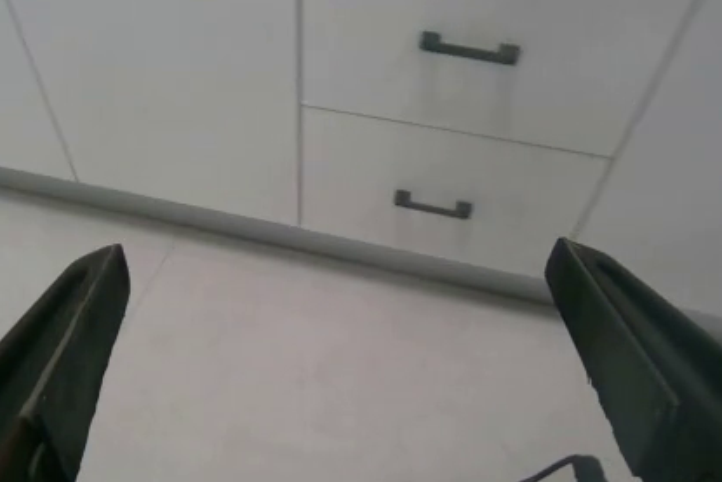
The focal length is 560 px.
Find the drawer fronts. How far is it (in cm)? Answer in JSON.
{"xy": [458, 124], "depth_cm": 61.5}
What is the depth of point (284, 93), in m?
0.651
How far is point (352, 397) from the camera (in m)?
0.748
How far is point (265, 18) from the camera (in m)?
0.593
